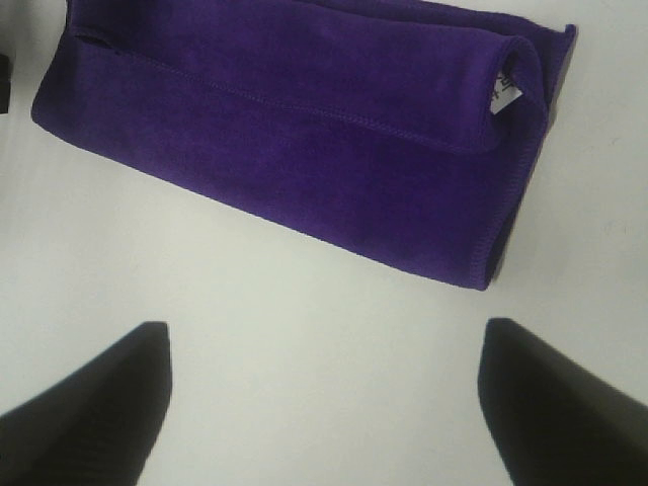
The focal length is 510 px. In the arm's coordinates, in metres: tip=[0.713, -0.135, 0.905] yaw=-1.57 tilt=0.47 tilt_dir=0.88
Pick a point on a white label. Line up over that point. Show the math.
White label: at (504, 90)
Spot straight below the gripper: (427, 265)
Gap right in the image ≈ 0.035 m
Gap up in the image ≈ 0.087 m
Image right, in the arm's axes = (cos(yaw), sin(yaw)) = (cos(-1.57), sin(-1.57)) = (0.001, -1.000)
Image up, in the arm's axes = (-sin(yaw), cos(yaw)) = (1.000, 0.001)
Move = gap right × image right + gap up × image up = 0.035 × (0.001, -1.000) + 0.087 × (1.000, 0.001) = (0.087, -0.035) m
Target = tip + move = (0.713, -0.135) + (0.087, -0.035) = (0.800, -0.170) m
Length of the move = √(0.087² + (-0.035)²) = 0.094 m
Lined up to begin with (within 0.02 m)? 0.094 ≥ 0.02, so no
